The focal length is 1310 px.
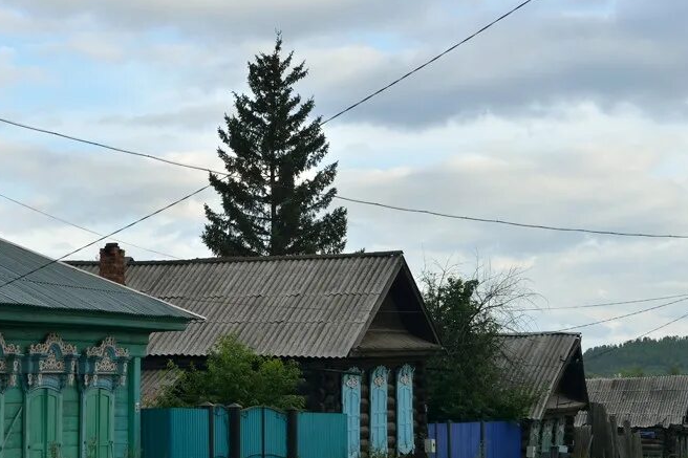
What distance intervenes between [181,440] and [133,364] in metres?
1.41

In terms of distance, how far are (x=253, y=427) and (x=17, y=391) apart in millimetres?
5184

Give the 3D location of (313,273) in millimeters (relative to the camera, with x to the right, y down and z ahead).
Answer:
(-682, 970, 28710)

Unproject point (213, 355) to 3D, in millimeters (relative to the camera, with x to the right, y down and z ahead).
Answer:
(-2396, 2330, 23825)

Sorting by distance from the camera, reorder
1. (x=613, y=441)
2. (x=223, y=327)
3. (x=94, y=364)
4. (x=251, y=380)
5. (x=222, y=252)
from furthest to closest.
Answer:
(x=222, y=252)
(x=613, y=441)
(x=223, y=327)
(x=251, y=380)
(x=94, y=364)

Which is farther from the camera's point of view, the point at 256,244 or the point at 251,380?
the point at 256,244

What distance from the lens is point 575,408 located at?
39300 millimetres

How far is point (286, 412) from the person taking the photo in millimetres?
21956

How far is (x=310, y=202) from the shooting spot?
178ft

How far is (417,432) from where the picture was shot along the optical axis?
29181mm

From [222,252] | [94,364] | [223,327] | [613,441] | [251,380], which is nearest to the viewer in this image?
[94,364]

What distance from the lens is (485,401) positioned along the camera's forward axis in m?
33.2

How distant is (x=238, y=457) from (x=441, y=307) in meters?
14.7

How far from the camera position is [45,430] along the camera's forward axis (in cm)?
1720

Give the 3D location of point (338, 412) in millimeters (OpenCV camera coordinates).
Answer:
(-110, 3540, 25106)

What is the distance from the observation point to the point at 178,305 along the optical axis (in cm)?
2826

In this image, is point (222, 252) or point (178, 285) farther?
point (222, 252)

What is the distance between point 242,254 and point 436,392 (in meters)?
21.3

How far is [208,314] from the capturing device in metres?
27.7

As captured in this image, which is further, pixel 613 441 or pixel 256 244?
pixel 256 244

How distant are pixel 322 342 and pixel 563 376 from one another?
16.2 meters

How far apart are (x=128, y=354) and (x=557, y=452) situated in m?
18.3

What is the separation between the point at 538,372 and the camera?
36.7 meters
